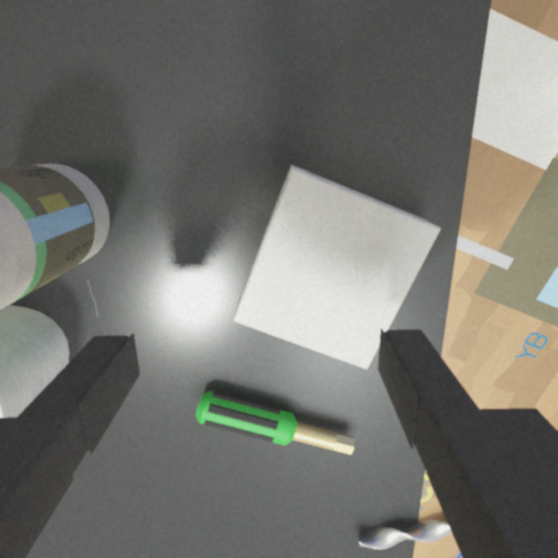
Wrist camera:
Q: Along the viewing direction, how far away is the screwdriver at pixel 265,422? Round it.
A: 20 cm
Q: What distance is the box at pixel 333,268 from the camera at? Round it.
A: 17 cm
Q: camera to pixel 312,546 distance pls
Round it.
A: 24 cm
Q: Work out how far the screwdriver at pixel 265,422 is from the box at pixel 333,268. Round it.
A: 9 cm
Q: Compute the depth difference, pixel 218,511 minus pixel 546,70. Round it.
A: 7 cm
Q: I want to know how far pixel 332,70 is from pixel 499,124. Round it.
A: 7 cm
